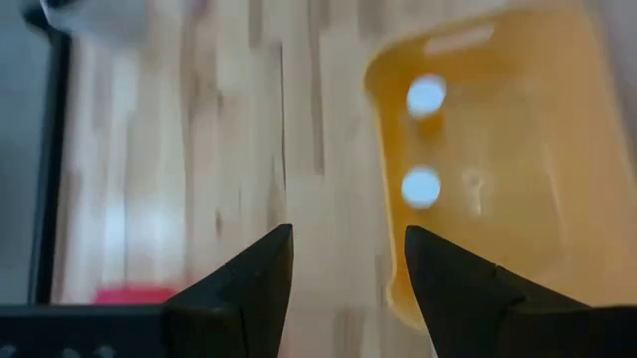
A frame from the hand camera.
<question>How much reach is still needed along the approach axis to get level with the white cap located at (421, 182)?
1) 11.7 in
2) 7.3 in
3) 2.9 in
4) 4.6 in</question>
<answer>4</answer>
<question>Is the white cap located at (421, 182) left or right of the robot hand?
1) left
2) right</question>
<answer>2</answer>
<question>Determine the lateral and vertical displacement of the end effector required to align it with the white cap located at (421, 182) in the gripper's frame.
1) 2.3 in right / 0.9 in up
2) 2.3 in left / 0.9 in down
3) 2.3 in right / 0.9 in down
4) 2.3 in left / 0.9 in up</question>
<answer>3</answer>
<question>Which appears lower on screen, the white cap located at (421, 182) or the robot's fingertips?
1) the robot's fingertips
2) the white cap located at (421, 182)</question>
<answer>1</answer>
